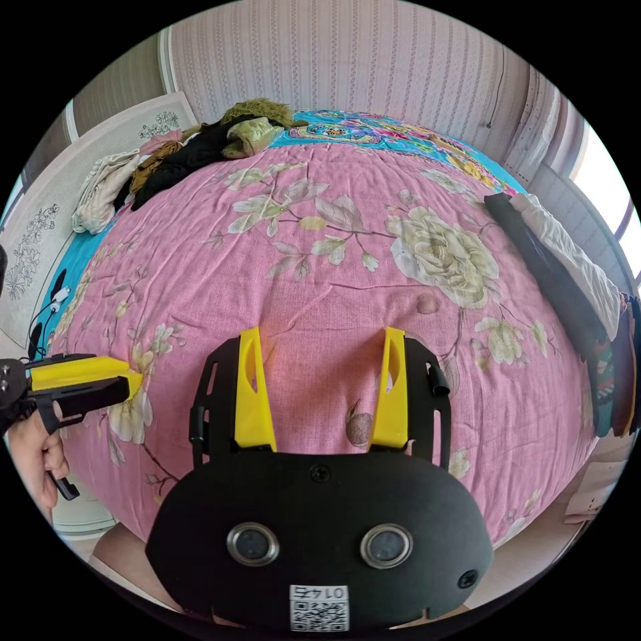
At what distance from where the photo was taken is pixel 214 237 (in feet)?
0.619

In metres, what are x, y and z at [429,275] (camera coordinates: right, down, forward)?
(0.113, -0.056, 0.171)

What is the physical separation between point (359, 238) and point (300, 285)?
9.3cm

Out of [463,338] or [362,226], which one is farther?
[362,226]

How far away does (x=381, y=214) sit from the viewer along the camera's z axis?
21.0 centimetres

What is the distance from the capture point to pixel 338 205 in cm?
21.5

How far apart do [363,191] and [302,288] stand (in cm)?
19.6

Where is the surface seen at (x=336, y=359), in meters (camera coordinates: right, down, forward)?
(0.012, 0.023, 0.138)

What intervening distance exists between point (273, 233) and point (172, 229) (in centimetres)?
15.8

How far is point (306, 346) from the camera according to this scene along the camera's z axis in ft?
0.467

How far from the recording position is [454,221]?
206 mm

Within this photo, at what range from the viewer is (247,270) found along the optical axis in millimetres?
171

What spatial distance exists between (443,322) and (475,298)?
0.059 metres

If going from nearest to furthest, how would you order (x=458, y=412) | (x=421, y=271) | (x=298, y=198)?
(x=458, y=412)
(x=421, y=271)
(x=298, y=198)

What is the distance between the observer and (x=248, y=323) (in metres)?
0.151

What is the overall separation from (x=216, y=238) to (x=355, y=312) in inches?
7.21

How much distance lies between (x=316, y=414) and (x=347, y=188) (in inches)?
11.49

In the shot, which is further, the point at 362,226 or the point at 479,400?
the point at 362,226

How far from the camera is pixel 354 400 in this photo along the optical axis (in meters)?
0.125

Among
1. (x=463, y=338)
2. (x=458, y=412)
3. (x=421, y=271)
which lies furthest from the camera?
(x=421, y=271)

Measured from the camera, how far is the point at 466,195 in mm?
238

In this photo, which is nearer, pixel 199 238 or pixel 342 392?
pixel 342 392

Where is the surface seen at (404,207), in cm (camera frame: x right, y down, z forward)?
(11.7, -17.0, 21.5)
